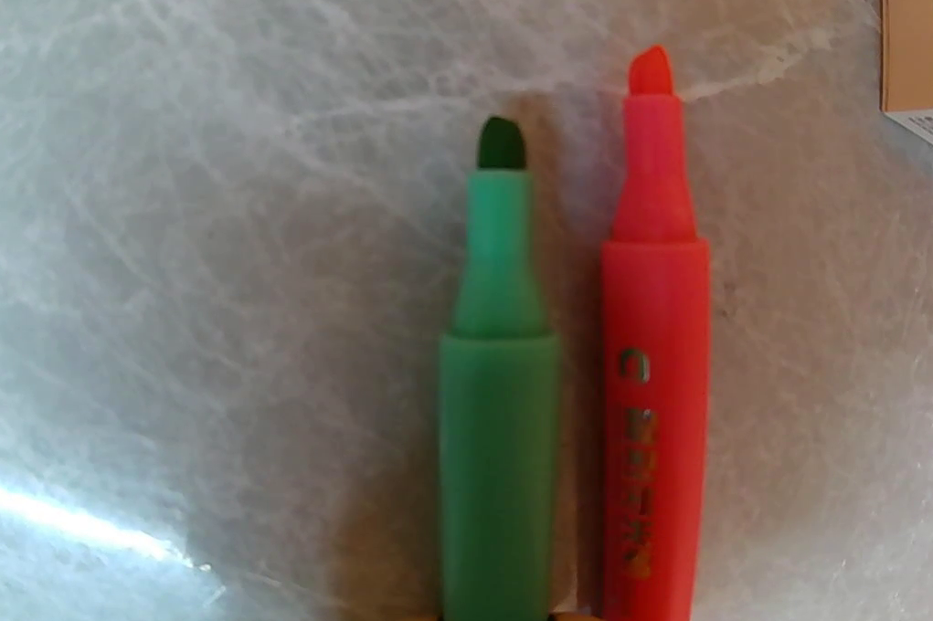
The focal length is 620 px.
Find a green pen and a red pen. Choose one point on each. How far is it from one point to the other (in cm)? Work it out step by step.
Green pen: pixel (501, 351), depth ≈ 7.0 cm
Red pen: pixel (655, 267), depth ≈ 7.4 cm
Gap across the image ≈ 2.2 cm
Depth gap = 7.4 − 7.0 = 0.4 cm
Total distance = √(gap across the image² + depth gap²) = √(2.2² + 0.4²) = 2.2 cm
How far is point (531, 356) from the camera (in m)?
0.071
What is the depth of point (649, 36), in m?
0.081
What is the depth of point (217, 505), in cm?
7.8
